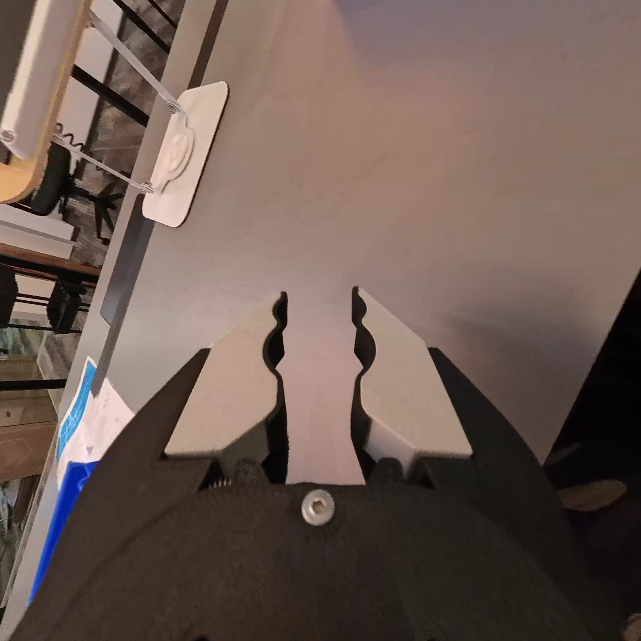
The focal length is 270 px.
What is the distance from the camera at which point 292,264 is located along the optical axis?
0.275 m

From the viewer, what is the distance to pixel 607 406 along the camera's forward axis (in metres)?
0.199

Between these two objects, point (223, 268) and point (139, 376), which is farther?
point (139, 376)

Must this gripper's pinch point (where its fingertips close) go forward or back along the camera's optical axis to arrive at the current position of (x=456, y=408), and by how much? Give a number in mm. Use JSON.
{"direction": "back", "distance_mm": 80}

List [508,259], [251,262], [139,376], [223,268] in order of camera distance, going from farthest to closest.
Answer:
[139,376]
[223,268]
[251,262]
[508,259]

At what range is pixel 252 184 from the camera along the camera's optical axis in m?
0.331

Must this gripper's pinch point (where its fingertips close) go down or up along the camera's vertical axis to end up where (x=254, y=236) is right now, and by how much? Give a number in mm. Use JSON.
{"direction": "up", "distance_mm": 83}

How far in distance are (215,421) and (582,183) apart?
0.226 meters

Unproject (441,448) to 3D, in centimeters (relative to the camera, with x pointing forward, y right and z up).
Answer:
(6.3, 2.8, -3.0)

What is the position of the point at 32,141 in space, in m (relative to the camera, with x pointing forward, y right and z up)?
(0.294, -0.315, 0.196)

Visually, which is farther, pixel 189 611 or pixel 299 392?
pixel 299 392

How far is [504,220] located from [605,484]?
0.187 meters

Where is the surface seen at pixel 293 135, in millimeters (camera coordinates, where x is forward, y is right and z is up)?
(302, -31, 208)

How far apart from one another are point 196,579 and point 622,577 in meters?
0.248

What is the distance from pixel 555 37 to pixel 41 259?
2.895 meters

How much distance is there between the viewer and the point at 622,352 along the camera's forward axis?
0.644 feet

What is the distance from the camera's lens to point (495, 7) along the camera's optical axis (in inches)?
7.80

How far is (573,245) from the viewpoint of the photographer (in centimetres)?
15.5

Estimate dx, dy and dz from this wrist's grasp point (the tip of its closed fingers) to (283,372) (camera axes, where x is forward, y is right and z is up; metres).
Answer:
(0.109, -0.036, -0.066)

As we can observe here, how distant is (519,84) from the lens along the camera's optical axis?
0.182 metres

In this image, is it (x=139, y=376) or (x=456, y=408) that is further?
(x=139, y=376)

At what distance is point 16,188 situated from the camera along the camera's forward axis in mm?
305

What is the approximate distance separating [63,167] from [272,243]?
2575mm

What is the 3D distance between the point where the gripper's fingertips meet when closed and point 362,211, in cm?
12.4

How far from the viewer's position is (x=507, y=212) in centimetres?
17.6

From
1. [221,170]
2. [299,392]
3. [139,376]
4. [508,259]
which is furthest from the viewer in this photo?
[139,376]

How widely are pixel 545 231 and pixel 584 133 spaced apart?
6.0 cm
